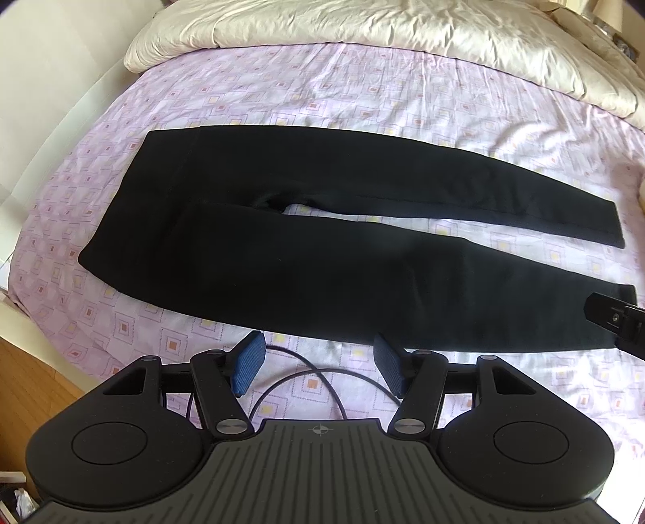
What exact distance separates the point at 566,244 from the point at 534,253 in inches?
2.83

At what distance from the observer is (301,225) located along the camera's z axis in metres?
0.355

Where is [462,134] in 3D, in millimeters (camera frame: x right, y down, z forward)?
(235, -220, 413)

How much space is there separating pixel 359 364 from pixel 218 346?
15.6 centimetres

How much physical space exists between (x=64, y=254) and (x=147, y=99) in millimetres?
420

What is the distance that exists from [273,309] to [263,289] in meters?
0.027

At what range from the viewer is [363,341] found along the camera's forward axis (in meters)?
0.302

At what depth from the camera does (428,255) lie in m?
0.330

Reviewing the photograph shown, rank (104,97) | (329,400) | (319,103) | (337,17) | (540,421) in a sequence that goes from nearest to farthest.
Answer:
(540,421) < (329,400) < (319,103) < (337,17) < (104,97)

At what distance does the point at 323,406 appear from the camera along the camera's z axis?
0.284 m

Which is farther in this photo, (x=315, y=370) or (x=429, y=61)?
(x=429, y=61)

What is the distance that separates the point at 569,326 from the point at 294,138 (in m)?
0.463

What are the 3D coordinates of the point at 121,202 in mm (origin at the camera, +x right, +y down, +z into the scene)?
(-321, -109, 406)

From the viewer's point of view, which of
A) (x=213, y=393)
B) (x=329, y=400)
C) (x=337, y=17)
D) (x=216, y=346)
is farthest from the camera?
(x=337, y=17)

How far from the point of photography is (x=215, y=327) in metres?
0.325

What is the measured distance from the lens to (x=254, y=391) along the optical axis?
0.958 feet

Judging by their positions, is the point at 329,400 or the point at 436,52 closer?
the point at 329,400

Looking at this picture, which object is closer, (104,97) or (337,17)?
(337,17)

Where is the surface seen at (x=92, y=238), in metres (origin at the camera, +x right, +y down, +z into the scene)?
(-0.373, -0.050, 0.390)

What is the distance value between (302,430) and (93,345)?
414 millimetres

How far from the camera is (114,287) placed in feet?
1.154

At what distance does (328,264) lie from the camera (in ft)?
1.103

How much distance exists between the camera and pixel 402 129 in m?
0.418
